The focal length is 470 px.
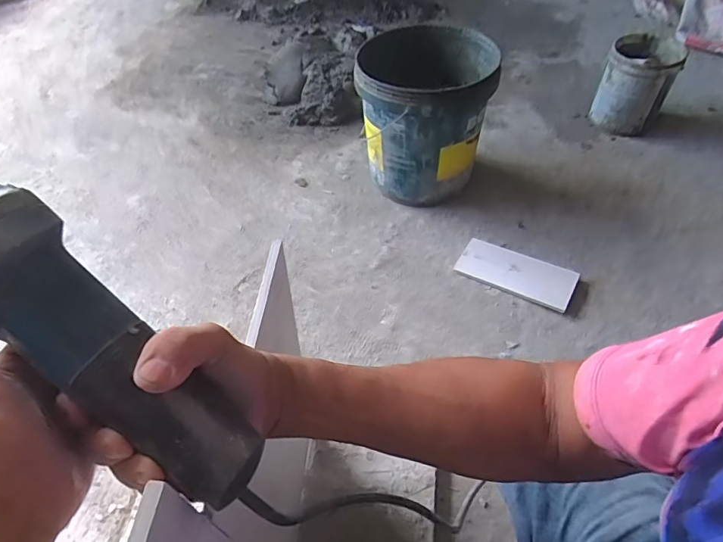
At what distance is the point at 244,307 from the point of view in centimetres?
99.8

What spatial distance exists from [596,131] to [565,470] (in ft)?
3.74

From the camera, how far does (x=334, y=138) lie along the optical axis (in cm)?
135.5

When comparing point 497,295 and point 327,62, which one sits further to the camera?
point 327,62

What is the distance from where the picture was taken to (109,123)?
1.45m

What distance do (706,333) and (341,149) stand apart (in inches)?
43.92

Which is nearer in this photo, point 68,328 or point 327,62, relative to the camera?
point 68,328

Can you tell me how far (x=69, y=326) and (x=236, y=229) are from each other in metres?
0.91

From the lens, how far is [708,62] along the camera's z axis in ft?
4.68

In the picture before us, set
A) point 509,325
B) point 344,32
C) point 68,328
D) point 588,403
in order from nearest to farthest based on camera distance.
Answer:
point 68,328 → point 588,403 → point 509,325 → point 344,32

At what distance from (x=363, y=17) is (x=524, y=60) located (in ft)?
1.95

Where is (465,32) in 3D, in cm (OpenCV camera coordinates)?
(22.4, -51.8, 104.0)

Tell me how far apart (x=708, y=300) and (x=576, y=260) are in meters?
0.25

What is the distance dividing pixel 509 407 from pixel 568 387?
45 mm

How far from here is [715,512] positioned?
0.731 ft

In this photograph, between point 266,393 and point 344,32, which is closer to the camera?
point 266,393

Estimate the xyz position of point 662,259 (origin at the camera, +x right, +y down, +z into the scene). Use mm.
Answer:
(632, -25, 1029)

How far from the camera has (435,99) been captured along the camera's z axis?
0.91 m

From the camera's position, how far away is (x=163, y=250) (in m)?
1.12

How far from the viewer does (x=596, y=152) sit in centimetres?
124.5

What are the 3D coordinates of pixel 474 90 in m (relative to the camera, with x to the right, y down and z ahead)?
(0.218, -0.351, 0.931)

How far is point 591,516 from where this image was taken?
19.94 inches

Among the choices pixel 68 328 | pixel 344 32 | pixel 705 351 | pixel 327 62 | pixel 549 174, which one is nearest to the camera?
pixel 68 328
